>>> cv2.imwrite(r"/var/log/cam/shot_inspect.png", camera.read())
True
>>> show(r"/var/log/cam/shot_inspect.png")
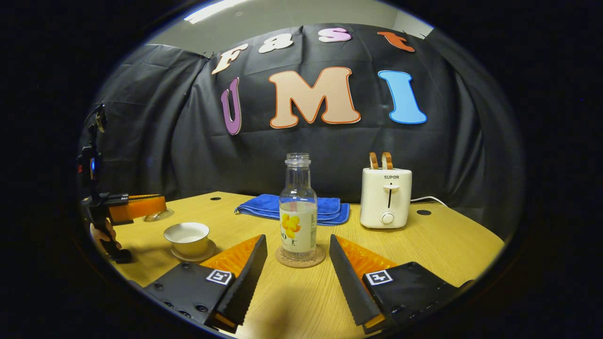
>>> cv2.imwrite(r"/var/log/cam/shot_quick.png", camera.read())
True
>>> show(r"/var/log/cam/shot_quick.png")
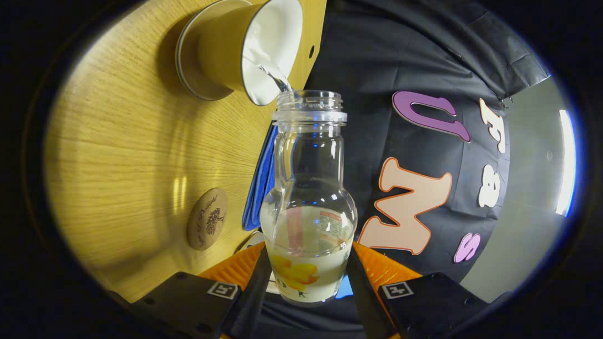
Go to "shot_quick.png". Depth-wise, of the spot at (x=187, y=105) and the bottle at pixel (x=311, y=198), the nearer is the bottle at pixel (x=311, y=198).
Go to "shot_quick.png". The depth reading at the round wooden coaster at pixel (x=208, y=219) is 18.8 centimeters.
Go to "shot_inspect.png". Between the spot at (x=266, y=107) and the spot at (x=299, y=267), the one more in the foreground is the spot at (x=299, y=267).
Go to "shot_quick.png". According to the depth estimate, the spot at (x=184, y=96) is 10.9 centimeters from the camera.
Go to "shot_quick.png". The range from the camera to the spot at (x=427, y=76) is 59.5 centimeters.
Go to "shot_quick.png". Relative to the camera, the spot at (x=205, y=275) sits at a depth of 7.9 centimeters.
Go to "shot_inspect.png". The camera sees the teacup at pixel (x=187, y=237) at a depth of 20.9 centimeters.
